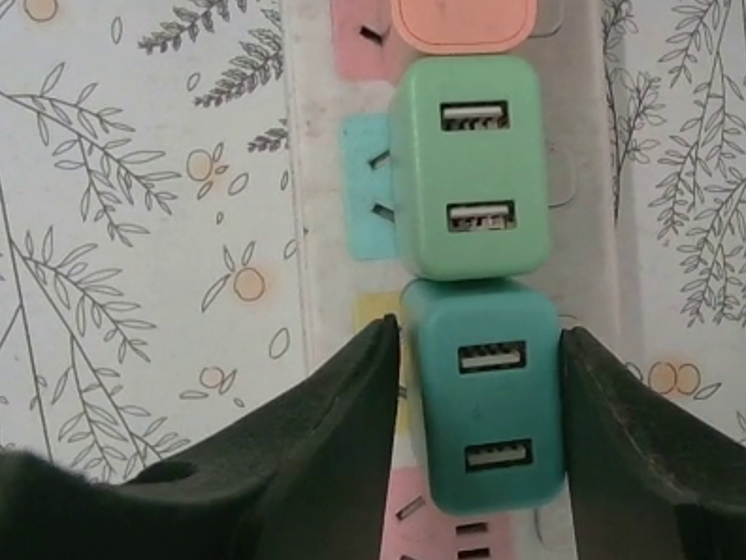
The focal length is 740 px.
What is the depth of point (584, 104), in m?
0.183
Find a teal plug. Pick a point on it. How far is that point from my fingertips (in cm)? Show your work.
Where the fingertips would meet: at (477, 341), depth ≈ 14.9 cm
Teal plug: at (479, 410), depth ≈ 13.2 cm
Forward = object depth - fingertip depth = 13.2 - 14.9 = -1.7 cm
Right of the fingertips ≈ 0.1 cm
Down from the fingertips ≈ 1.0 cm
Straight-line distance = √(forward² + right² + down²) = √((-1.7)² + 0.1² + 1.0²) = 2.0 cm
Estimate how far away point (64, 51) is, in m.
0.190
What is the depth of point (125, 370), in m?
0.193
